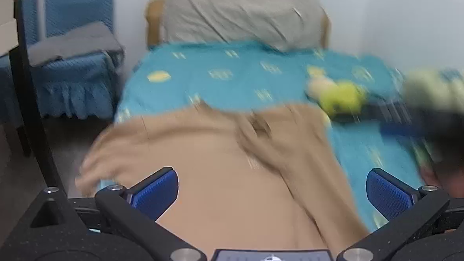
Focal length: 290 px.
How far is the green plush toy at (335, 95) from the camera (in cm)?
76.2
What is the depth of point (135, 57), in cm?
129.8
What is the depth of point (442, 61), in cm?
101.3
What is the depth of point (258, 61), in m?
1.047
